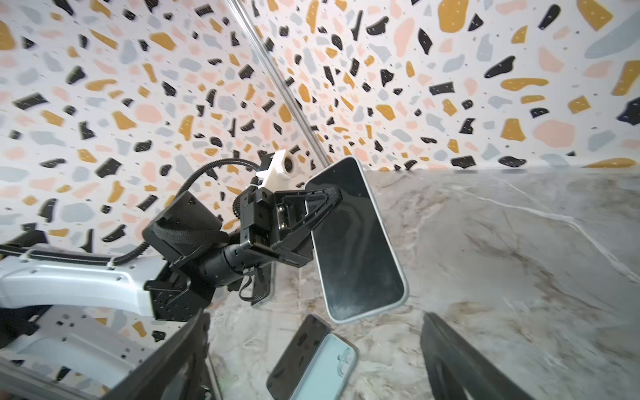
- the black-screened rectangular phone at (287,372) L-R distance from jaws (m; count right as positive): -0.050
- Own-frame vertical end effector shift toward the black-screened rectangular phone at (287,372): down
- forward gripper travel left to the black-screened rectangular phone at (287,372) (m): 0.183
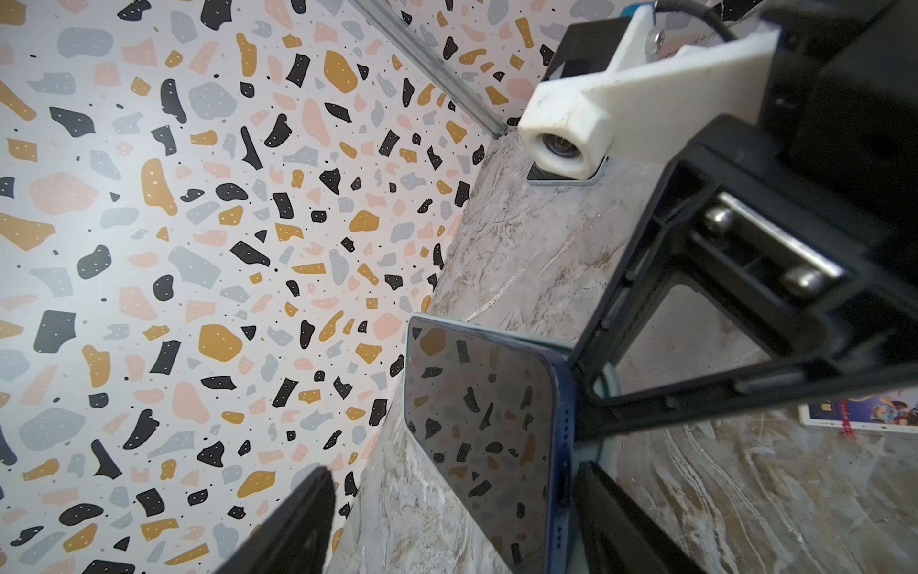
- the phone at (489,387) L-R distance from jaws (m; positive means right): +0.015
- forward gripper travel left to the phone at (489,387) (m): 0.034
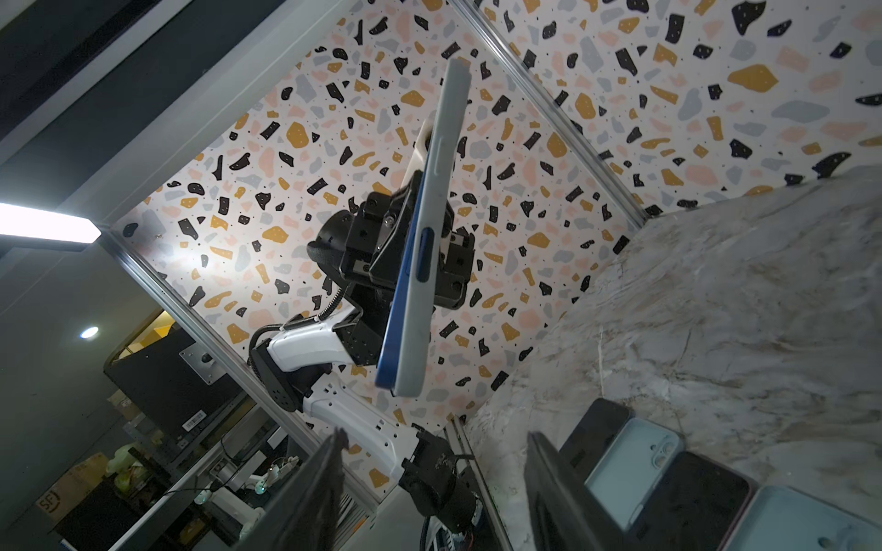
- the blue phone at (626,475) L-R distance from jaws (m; use signs: + is right): +0.236
- forward gripper travel left to the blue phone at (626,475) (m): 0.168
